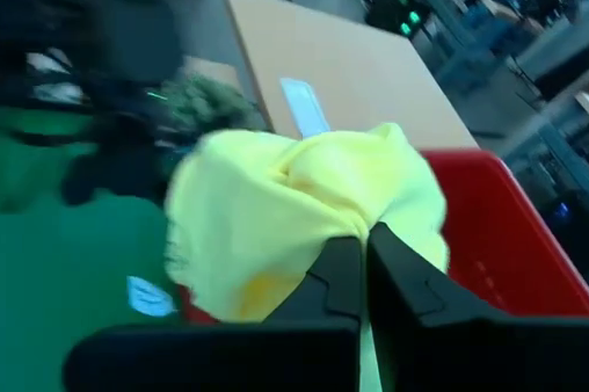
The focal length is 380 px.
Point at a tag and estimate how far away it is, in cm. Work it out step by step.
Pixel: (150, 299)
Edge pixels: (126, 288), (173, 311)
Size in pixels = √((173 − 126)² + (311 − 288)²) = 52 px
Actual size ≈ 6.8 cm
Distance = focal length × actual size ÷ size in pixels = 380 × 6.8 ÷ 52 = 49.7 cm
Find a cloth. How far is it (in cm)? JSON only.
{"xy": [270, 193], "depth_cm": 11.0}
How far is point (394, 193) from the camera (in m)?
0.118
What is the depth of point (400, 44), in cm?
130.5
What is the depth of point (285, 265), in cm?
10.4
